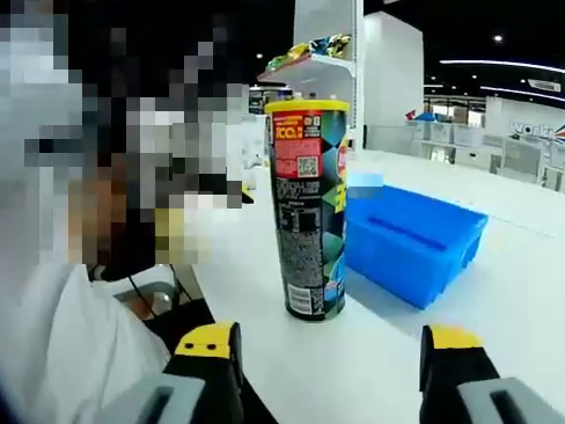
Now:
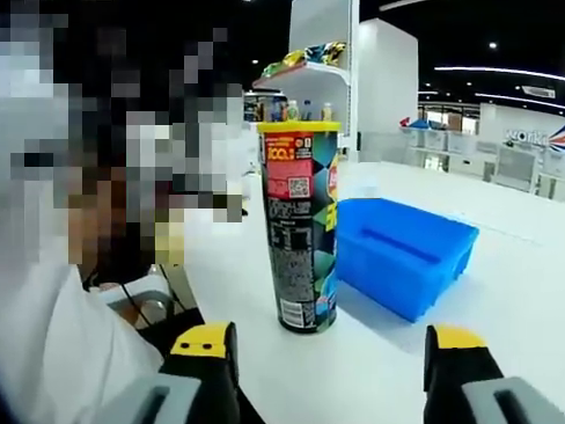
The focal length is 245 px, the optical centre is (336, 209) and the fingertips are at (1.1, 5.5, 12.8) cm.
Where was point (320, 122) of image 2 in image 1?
[328, 101]
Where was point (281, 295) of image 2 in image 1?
[289, 281]
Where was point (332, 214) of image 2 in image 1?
[341, 196]
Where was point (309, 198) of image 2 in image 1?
[318, 178]
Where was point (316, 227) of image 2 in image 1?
[325, 208]
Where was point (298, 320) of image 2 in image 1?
[306, 306]
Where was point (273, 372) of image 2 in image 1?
[281, 361]
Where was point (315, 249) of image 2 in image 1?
[324, 231]
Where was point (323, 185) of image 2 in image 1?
[332, 165]
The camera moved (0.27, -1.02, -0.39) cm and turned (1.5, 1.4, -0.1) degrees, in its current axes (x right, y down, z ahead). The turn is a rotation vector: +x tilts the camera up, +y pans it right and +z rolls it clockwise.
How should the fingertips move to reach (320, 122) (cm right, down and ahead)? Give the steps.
In image 1: (328, 101)
Lens distortion: too large to triangulate
Depth by eye ≈ 16.9 cm
Right of the camera ≈ -1.2 cm
Down from the camera ≈ -6.3 cm
From the fingertips = (right, down, depth) - fingertips = (-1.2, -6.3, 16.9) - (1.1, 5.5, 12.8) = (-2.3, -11.8, 4.1) cm
Is that point where the fingertips would close? no
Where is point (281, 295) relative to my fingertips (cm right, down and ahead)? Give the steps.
In image 1: (289, 281)
Lens distortion: small
Corrected for the turn = (289, 281) rotated by (-1.5, -1.4, 0.1) degrees = (282, 288)
Disparity in y = 288 - 295 = -7 px, too small to triangulate
Depth by eye ≈ 22.0 cm
Right of the camera ≈ -5.2 cm
Down from the camera ≈ 8.2 cm
From the fingertips = (right, down, depth) - fingertips = (-5.2, 8.2, 22.0) - (1.1, 5.5, 12.8) = (-6.3, 2.7, 9.2) cm
Is that point where the fingertips would close? no
